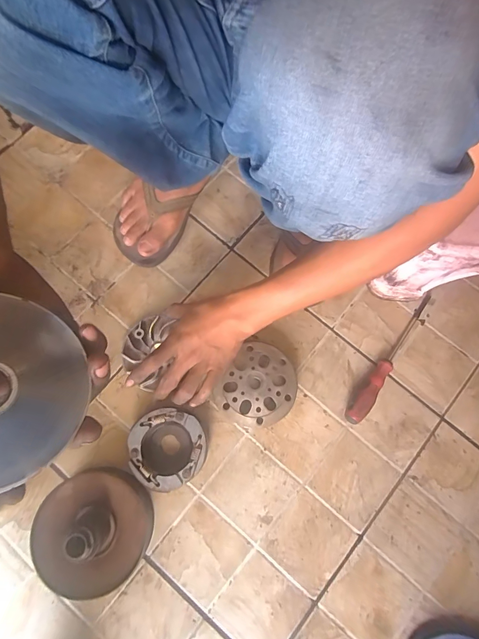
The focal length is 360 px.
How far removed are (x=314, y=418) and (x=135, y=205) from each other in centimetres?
41.5

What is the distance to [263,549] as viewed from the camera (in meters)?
0.480

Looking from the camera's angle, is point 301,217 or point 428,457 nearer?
point 301,217

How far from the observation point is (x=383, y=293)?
0.552 meters

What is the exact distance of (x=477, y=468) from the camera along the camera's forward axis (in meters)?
0.510

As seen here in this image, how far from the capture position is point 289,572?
0.473m

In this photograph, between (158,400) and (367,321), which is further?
(367,321)

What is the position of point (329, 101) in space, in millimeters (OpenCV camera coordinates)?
(37, -89, 148)

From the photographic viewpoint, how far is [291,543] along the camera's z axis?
0.483 m

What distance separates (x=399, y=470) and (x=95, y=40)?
57.1 cm

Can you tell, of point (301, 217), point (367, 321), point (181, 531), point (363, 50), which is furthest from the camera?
point (367, 321)

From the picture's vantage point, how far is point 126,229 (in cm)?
55.5

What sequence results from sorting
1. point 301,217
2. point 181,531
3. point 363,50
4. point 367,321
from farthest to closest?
point 367,321
point 181,531
point 301,217
point 363,50

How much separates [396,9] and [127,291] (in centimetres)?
48.8

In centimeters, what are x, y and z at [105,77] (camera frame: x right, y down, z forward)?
(-9.2, -16.7, 25.0)

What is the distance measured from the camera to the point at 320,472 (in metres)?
0.503

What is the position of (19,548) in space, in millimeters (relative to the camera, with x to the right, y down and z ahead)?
(-289, 299, 474)

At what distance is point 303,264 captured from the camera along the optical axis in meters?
0.411

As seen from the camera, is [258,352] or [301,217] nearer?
[301,217]

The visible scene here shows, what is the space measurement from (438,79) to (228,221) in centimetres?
46.1

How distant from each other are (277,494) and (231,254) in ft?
1.177

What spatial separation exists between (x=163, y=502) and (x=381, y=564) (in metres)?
0.301

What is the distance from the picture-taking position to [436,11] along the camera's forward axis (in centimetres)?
13.5
